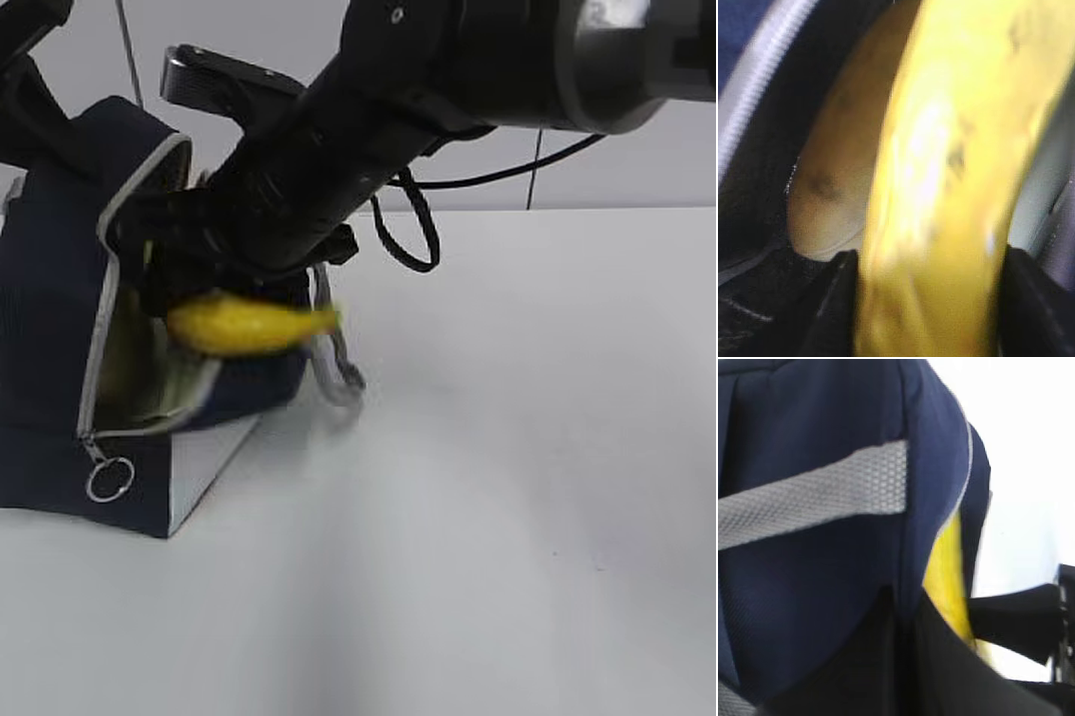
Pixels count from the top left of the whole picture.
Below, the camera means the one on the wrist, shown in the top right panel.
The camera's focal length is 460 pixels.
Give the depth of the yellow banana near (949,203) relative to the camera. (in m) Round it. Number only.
0.09
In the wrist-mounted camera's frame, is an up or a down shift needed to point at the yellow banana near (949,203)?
up
